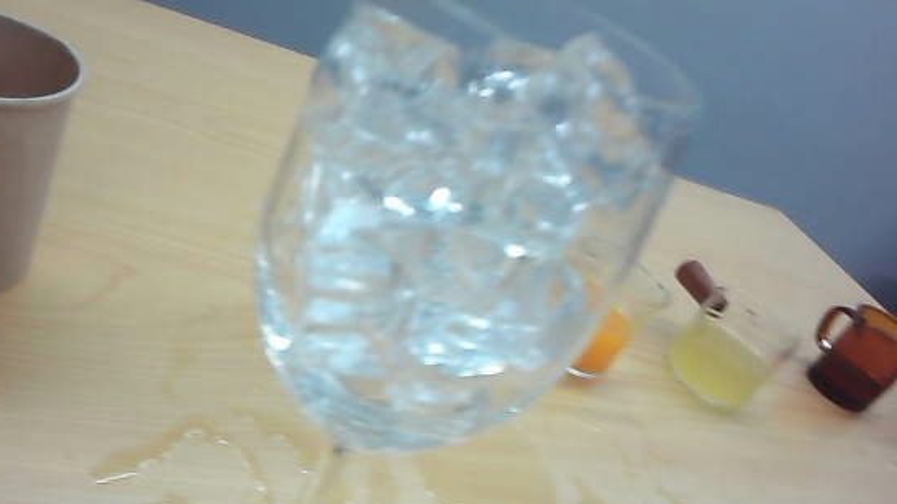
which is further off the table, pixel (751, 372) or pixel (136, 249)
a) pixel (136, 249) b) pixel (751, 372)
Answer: b
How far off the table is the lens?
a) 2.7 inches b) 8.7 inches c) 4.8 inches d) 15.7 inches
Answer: b
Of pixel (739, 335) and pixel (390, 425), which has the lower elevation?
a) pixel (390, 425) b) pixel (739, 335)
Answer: b
